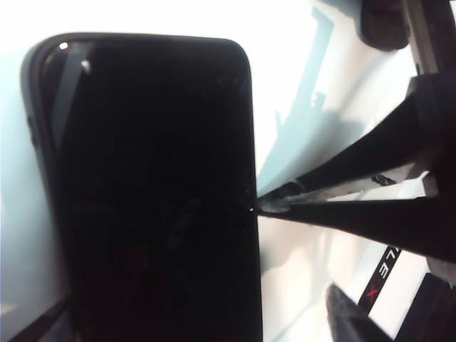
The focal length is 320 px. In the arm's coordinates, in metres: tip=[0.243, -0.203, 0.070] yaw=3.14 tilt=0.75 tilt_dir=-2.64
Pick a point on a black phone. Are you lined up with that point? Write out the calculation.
Black phone: at (140, 119)
Where the gripper would land if lowered straight down: (155, 263)
Gap right in the picture ≈ -0.005 m
Gap up in the picture ≈ 0.052 m
Picture right, in the arm's axes = (cos(yaw), sin(yaw)) = (cos(3.14), sin(3.14)) = (-1.000, 0.002)
Picture up, in the arm's axes = (-sin(yaw), cos(yaw)) = (-0.002, -1.000)
Move = gap right · picture right + gap up · picture up = -0.005 · (-1.000, 0.002) + 0.052 · (-0.002, -1.000) = (0.005, -0.052) m
Goal = tip + move = (0.243, -0.203) + (0.005, -0.052) = (0.248, -0.255) m
Distance to move = √(0.005² + (-0.052)²) = 0.052 m
Lined up (within 0.02 m)? 0.052 ≥ 0.02, so no
